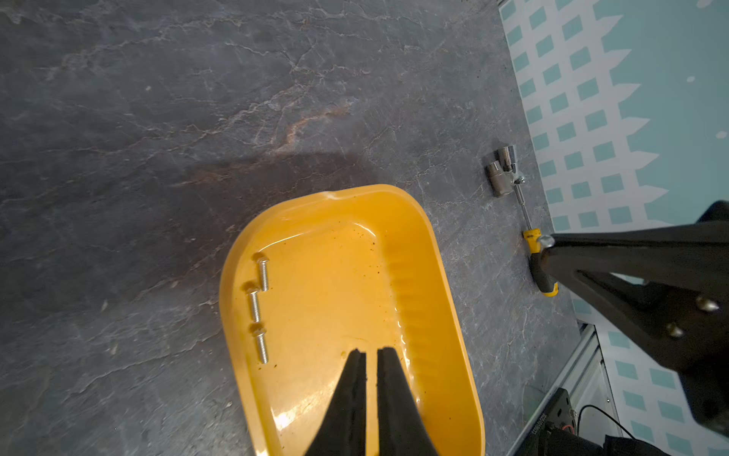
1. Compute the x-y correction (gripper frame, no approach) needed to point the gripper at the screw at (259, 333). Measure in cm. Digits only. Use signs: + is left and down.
[7.9, 6.6]
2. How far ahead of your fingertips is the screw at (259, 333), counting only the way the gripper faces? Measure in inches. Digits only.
2.8
